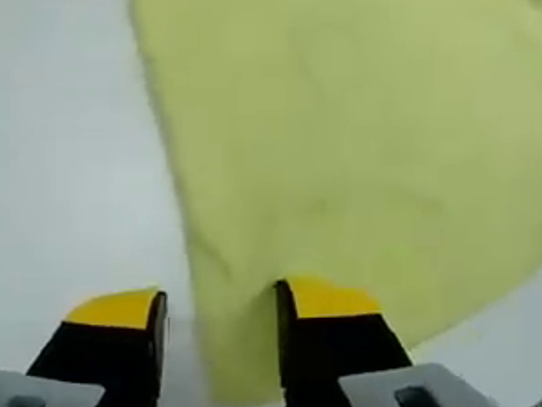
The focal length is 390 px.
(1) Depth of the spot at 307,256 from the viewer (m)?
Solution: 0.139 m
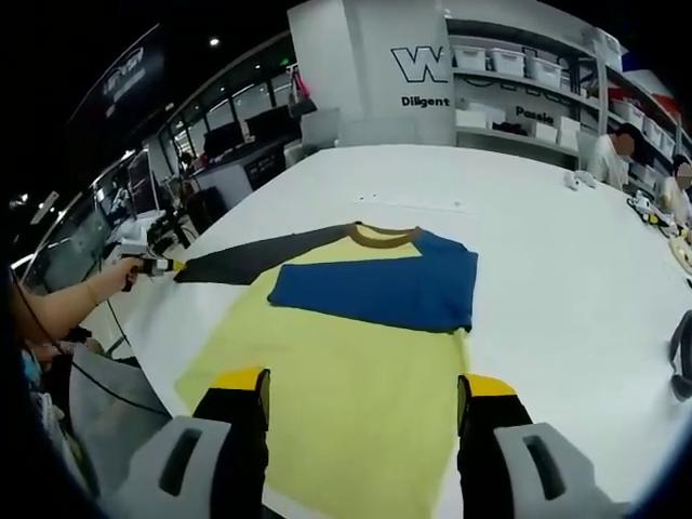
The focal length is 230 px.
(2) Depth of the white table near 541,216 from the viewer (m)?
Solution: 0.390 m
